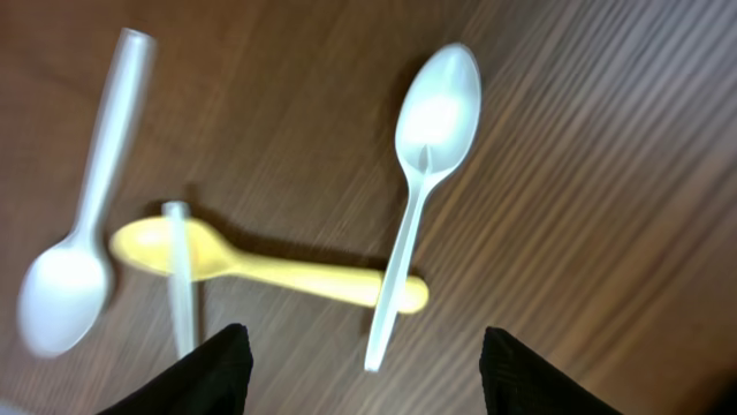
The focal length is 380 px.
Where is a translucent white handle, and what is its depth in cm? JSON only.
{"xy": [123, 93], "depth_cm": 17.5}
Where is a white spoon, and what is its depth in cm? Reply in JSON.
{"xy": [441, 107], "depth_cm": 17.2}
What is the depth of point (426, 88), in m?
0.167
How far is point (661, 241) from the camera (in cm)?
20.5
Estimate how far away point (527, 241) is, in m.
0.202
